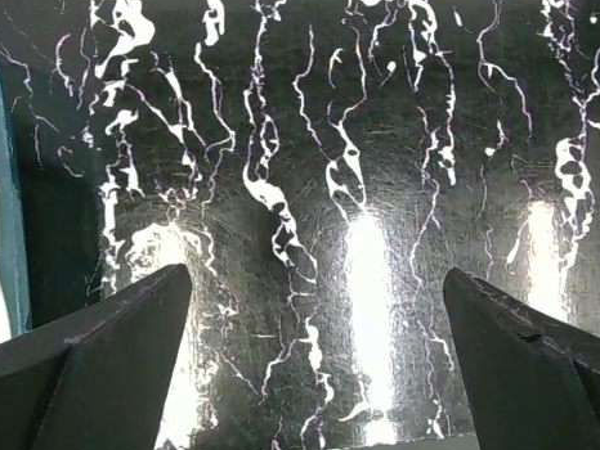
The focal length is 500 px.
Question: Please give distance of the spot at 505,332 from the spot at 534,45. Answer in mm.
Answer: ~311 mm

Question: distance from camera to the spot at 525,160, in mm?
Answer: ~344 mm

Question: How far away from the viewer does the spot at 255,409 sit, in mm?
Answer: ~334 mm

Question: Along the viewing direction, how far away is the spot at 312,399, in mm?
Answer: ~336 mm

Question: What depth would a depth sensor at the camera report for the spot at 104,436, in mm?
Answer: ~97 mm

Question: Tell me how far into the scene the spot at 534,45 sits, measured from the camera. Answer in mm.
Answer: ~344 mm

